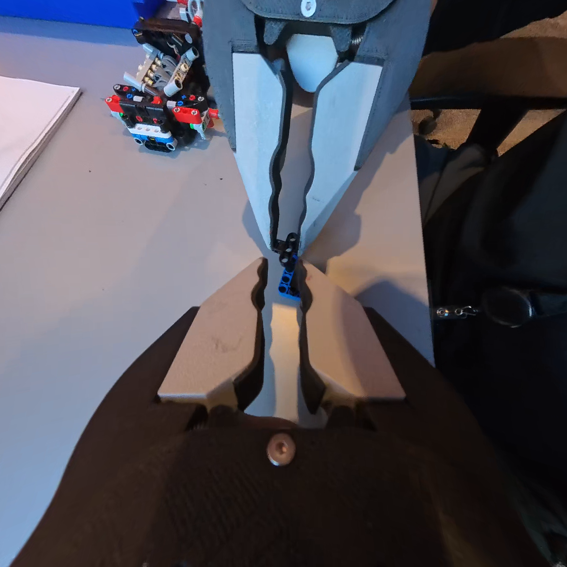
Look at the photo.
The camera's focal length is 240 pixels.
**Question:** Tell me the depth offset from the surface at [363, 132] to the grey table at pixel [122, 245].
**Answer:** 3.2 inches.

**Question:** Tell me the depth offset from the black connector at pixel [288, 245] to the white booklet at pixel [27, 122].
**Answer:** 2.8 inches.

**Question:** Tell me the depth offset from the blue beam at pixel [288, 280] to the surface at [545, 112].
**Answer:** 35.0 inches.

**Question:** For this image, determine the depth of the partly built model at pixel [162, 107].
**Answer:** 7.5 inches.

